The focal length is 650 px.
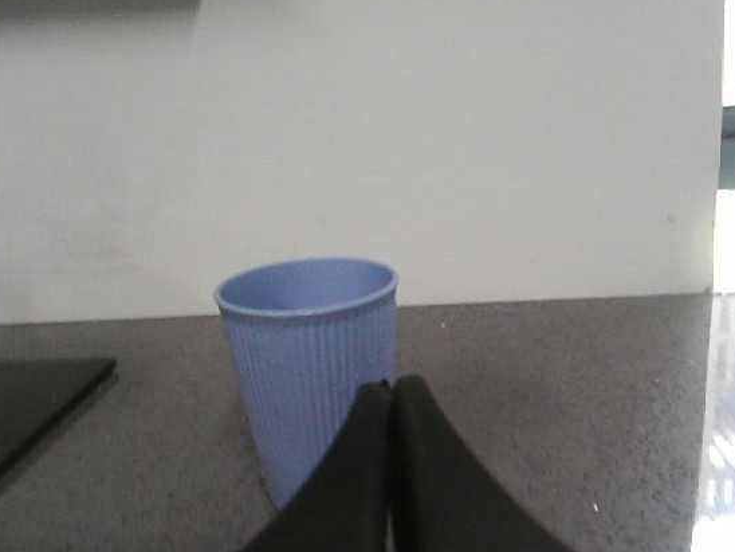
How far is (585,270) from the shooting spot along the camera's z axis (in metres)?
0.549

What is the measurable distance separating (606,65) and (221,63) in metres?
0.302

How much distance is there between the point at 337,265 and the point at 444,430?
241 millimetres

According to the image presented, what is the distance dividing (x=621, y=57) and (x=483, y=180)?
0.456ft

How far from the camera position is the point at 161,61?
1.743ft

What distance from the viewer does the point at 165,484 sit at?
347mm

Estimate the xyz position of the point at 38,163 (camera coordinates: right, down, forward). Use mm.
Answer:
(-274, -94, 561)

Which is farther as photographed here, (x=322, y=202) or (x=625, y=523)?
(x=322, y=202)

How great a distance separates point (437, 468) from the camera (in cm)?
8.3

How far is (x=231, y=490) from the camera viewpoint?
33.5 centimetres

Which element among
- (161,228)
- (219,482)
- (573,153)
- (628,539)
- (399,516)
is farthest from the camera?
(161,228)

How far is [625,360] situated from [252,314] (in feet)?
0.936

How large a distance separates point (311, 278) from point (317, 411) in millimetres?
80

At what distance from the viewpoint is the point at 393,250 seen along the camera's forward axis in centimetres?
55.9

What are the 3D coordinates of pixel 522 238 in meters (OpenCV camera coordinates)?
(0.130, -0.032, 0.546)

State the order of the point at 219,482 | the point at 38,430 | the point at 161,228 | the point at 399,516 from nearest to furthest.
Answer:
1. the point at 399,516
2. the point at 219,482
3. the point at 38,430
4. the point at 161,228

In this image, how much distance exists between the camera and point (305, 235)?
562mm

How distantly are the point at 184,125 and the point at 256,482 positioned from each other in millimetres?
320

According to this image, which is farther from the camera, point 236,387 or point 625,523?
point 236,387

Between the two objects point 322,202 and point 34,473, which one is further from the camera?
point 322,202

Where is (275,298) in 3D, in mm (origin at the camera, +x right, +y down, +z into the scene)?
(-45, 11, 327)

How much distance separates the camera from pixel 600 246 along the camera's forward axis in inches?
21.30

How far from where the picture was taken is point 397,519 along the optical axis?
0.091 m
